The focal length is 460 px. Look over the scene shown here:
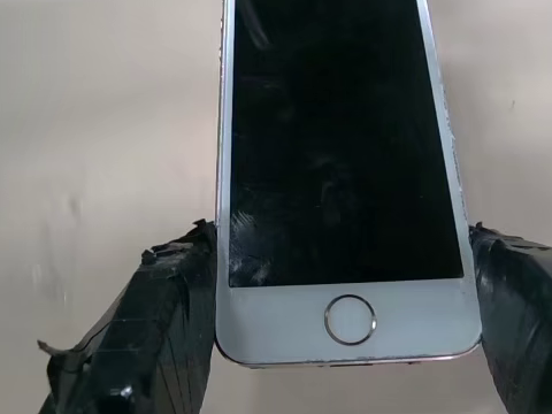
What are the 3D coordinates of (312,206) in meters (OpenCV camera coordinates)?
(0.008, 0.000, 0.103)

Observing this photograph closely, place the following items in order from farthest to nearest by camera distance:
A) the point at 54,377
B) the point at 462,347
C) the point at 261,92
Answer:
the point at 261,92 → the point at 462,347 → the point at 54,377

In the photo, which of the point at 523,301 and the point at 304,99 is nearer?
the point at 523,301

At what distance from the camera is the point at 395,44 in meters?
0.12

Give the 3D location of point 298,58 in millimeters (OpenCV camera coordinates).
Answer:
(6, -39, 119)

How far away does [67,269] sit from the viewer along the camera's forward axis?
15.1 centimetres

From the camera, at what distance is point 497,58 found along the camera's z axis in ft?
0.55

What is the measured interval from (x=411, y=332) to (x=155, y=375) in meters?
0.05

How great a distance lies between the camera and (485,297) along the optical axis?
3.48 inches

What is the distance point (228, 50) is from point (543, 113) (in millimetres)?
113

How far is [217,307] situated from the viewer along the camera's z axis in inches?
3.77

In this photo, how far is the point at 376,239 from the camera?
0.10m

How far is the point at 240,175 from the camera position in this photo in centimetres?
10.7

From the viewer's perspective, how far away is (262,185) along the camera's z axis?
0.11 meters

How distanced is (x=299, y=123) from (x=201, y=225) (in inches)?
1.35

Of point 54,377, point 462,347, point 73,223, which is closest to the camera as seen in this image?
point 54,377

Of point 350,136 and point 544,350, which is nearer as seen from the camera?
point 544,350

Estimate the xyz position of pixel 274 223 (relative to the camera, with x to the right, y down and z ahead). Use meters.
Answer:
(0.000, 0.004, 0.102)

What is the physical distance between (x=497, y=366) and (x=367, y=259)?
3.2cm

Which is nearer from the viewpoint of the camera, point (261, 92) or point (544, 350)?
point (544, 350)

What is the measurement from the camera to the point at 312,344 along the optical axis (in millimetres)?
92
